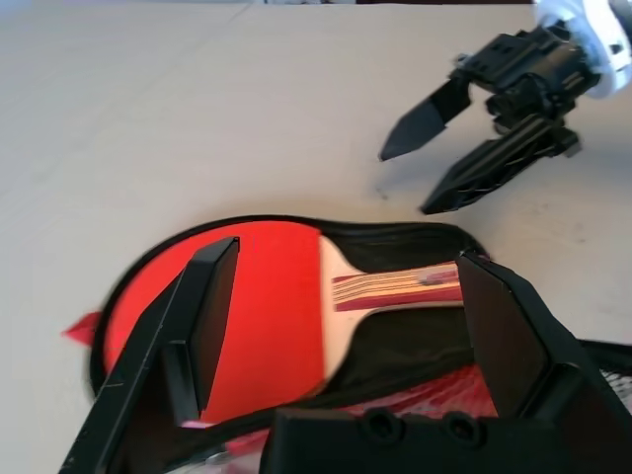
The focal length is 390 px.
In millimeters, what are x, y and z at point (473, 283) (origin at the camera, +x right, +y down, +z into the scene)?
(47, 13, 115)

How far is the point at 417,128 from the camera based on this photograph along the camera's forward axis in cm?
28.3

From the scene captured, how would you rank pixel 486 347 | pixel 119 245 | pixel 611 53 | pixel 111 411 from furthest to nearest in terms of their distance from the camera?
pixel 119 245 → pixel 611 53 → pixel 486 347 → pixel 111 411

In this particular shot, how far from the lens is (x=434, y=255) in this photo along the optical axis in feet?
0.94

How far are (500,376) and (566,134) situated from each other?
0.17m

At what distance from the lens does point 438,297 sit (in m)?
0.25

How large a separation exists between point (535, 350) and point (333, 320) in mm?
177

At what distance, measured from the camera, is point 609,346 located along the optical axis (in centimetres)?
22.8

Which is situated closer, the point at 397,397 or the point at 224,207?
the point at 397,397

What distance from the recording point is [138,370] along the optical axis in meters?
0.07

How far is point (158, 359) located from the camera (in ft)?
0.25

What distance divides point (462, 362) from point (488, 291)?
5.18 inches

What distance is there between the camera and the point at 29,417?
23.3cm

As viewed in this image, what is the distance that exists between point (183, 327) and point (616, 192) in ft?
1.18

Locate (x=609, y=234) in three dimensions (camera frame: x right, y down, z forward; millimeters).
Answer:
(217, -4, 286)

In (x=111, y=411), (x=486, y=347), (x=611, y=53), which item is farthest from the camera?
(x=611, y=53)

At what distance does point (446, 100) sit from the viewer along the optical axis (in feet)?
0.90

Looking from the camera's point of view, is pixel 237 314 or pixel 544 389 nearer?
pixel 544 389

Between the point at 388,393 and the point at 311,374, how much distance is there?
4.6 centimetres

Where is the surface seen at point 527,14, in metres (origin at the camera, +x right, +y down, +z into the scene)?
(0.300, -0.320, 0.549)

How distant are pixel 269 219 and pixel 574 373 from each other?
10.22 inches

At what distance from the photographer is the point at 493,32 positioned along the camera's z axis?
52.3cm

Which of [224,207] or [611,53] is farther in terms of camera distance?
[224,207]
